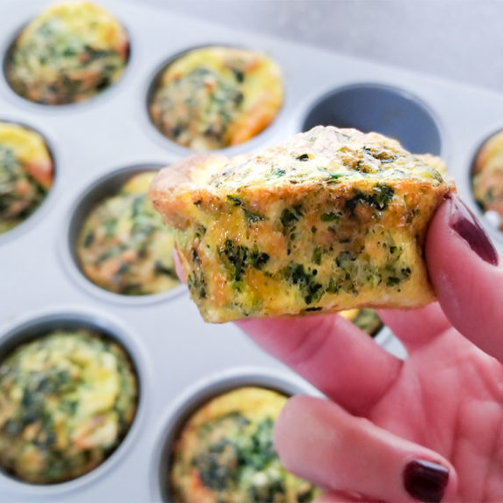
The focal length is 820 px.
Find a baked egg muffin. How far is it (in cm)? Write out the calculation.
Position in the image: (303, 225)
Edge pixels: (176, 234), (431, 215)
Span in pixels = sqrt((431 - 176)**2 + (234 - 215)**2) = 256 px
Actual span ~ 5.9 cm
Depth = focal length * actual span / span in pixels = 820 * 5.9 / 256 = 18.9 cm
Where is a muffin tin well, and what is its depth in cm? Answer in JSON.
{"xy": [31, 334], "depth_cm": 31.3}
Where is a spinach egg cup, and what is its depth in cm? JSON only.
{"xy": [58, 405], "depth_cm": 29.1}
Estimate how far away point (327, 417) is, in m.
0.242
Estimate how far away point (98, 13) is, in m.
0.384
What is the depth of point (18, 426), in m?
0.290
